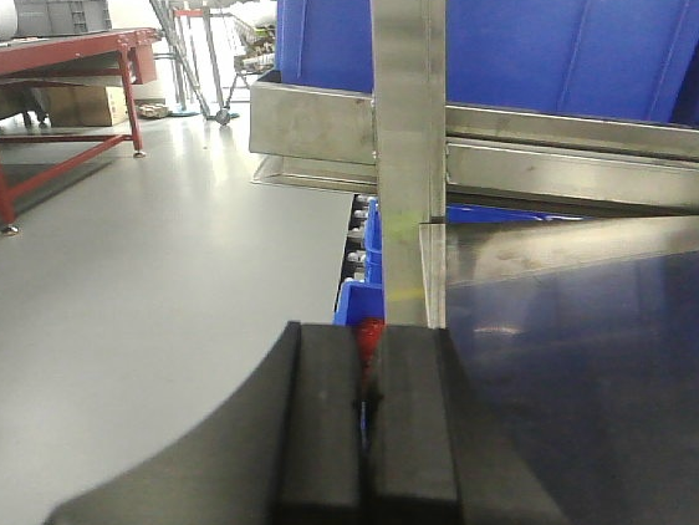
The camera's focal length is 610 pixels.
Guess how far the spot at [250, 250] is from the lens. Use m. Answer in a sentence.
The spot at [250, 250] sits 2.422 meters from the camera.
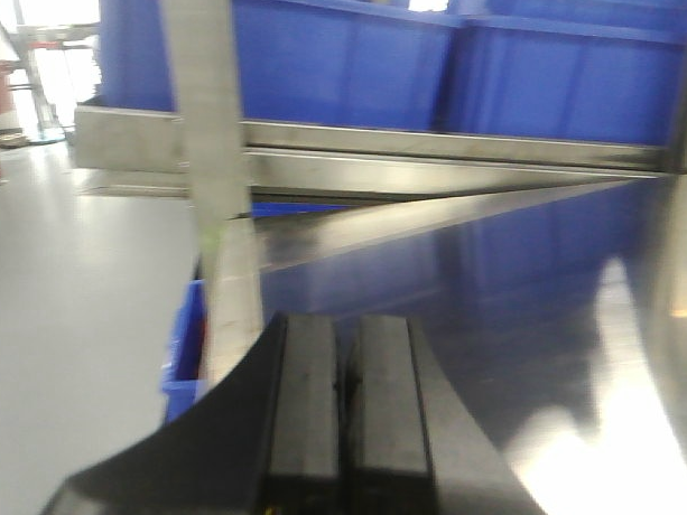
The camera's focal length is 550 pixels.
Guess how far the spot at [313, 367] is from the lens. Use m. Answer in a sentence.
The spot at [313, 367] sits 0.095 meters from the camera.
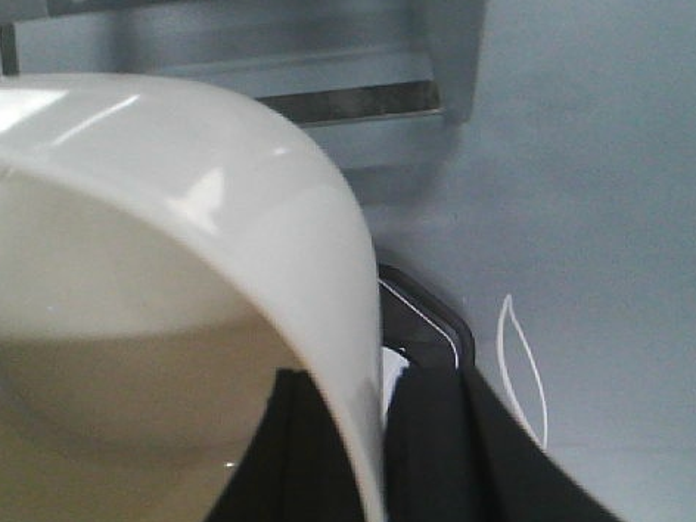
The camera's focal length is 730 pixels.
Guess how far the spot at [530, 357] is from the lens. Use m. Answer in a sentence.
The spot at [530, 357] sits 1.001 meters from the camera.
